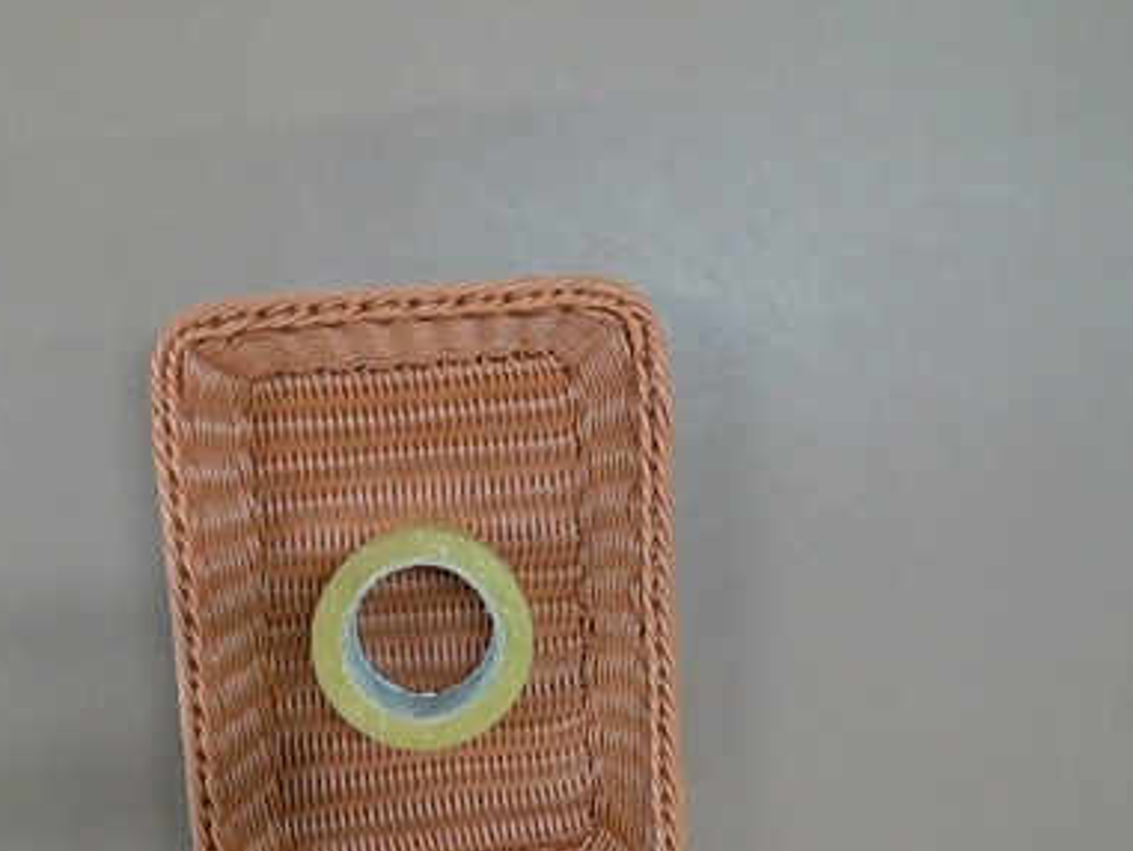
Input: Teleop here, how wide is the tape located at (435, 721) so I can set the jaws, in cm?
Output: 11.2 cm
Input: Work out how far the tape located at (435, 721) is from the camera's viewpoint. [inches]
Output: 23.5 in
